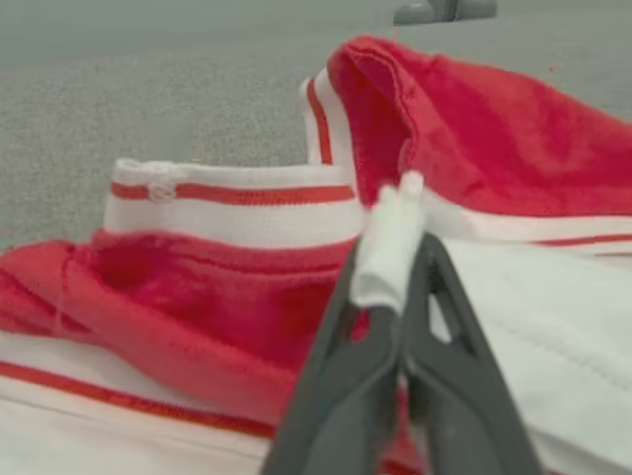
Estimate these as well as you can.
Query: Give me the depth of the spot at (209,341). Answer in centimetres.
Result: I'd estimate 16.0 cm.
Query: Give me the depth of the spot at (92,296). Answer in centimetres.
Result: I'd estimate 16.2 cm.
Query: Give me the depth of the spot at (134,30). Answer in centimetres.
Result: I'd estimate 60.8 cm.
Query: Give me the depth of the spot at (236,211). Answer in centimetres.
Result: I'd estimate 15.1 cm.
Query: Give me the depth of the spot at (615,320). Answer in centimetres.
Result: I'd estimate 12.6 cm.
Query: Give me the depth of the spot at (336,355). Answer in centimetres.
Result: I'd estimate 8.2 cm.
